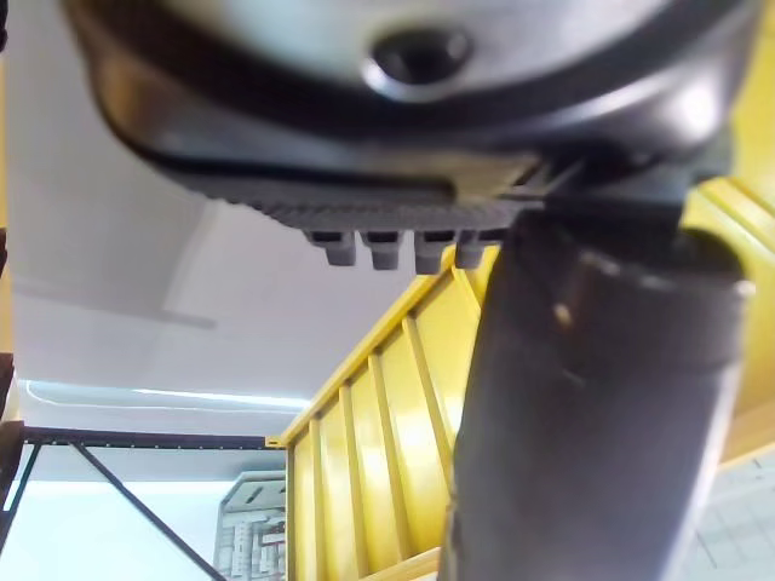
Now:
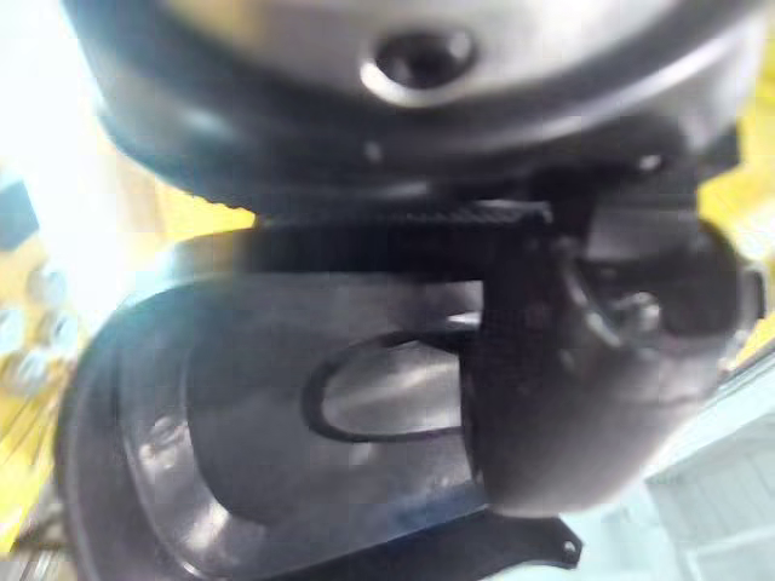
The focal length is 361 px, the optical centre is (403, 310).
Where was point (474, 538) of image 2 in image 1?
out of view
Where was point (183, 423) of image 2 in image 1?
out of view
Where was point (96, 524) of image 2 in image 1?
out of view
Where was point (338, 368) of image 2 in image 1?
out of view
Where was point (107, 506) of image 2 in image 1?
out of view
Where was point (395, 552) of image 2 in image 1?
out of view
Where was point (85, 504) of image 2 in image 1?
out of view
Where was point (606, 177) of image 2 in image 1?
on the gripper
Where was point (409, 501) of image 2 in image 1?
out of view
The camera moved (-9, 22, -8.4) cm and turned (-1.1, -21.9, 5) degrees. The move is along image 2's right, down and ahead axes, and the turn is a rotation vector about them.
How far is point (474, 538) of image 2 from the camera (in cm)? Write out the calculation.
Same point in image 1: out of view, so can't triangulate
Depth ≈ 13.3 cm
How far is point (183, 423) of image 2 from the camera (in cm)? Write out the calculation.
Same point in image 1: out of view, so can't triangulate
Depth ≈ 9.2 cm
